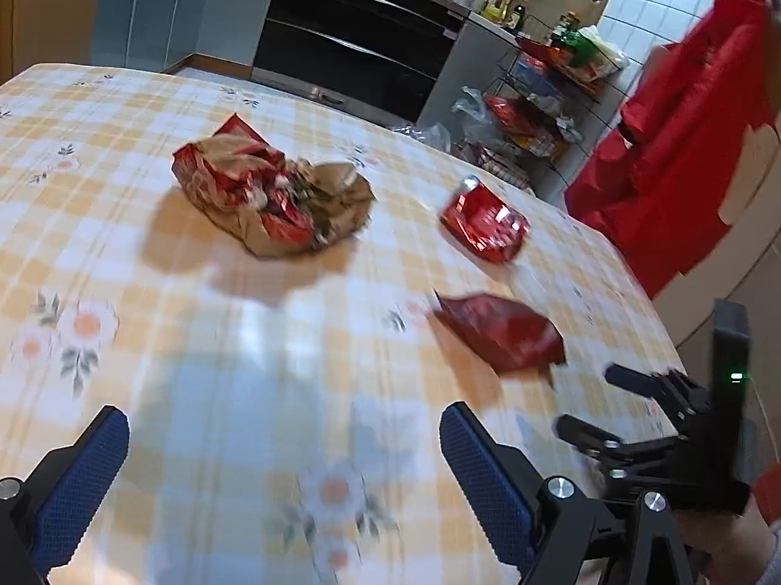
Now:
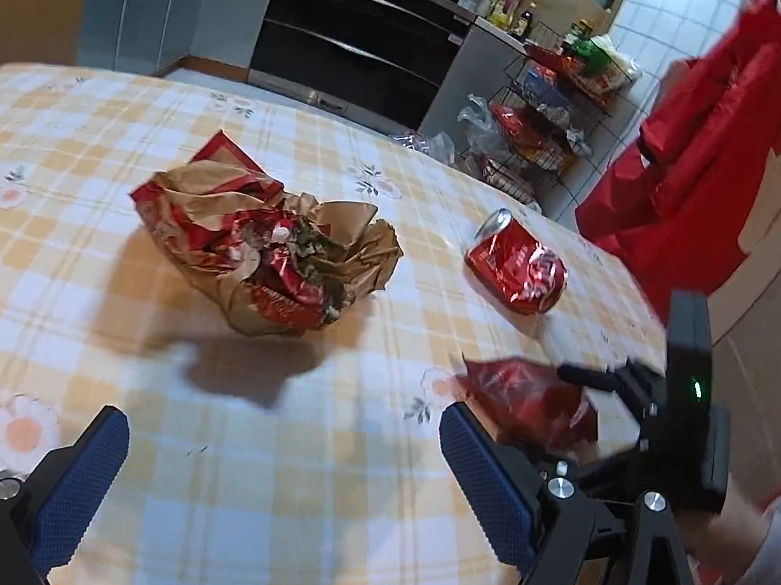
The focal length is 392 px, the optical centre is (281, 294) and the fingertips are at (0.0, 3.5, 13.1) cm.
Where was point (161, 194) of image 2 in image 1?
[196, 152]
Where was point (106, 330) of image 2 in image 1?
[151, 255]
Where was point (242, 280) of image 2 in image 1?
[255, 210]
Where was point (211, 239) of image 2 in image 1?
[232, 185]
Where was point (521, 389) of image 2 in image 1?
[487, 316]
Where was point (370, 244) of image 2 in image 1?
[350, 192]
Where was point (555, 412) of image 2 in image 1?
[521, 337]
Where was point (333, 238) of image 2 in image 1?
[321, 187]
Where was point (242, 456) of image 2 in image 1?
[254, 341]
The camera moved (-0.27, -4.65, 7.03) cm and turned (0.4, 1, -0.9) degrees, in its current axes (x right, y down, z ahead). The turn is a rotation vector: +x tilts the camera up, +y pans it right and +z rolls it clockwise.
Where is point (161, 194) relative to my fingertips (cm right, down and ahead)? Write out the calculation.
Match in image 1: (196, 152)
Lens distortion: too large to triangulate
Depth by eye ≈ 17.5 cm
Right of the camera ≈ -5.7 cm
Down from the camera ≈ -4.8 cm
Offset = (right, down, depth) - fingertips = (-5.7, -4.8, 17.5) - (0.0, 3.5, 13.1) = (-5.7, -8.3, 4.4) cm
Would the fingertips close on that exact spot? no
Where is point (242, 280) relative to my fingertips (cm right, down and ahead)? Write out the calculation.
Match in image 1: (255, 210)
Lens distortion: small
Corrected for the turn = (255, 210) rotated by (-0.4, -1, 0.9) degrees = (249, 212)
Parallax in y = 212 - 280 = -68 px
Pixels from centre = 212 - 294 = -82 px
Depth = (focal length · move down - pixels from centre · move ahead) / parallax = (392 · (-4.65) - (-82) · 7.03) / (-68) = (-1822.8 - (-576.46)) / (-68) = -1246.34 / (-68) = 18.3 cm
Right of the camera = (x - centre x) · depth / focal length = (242 - 281) · 18.3 / 392 = -1.8 cm
Down from the camera = (y - centre y) · depth / focal length = (280 - 294) · 18.3 / 392 = -0.7 cm
Offset = (right, down, depth) - fingertips = (-1.8, -0.7, 18.3) - (0.0, 3.5, 13.1) = (-1.8, -4.2, 5.2) cm
Would the fingertips close on that exact spot? no
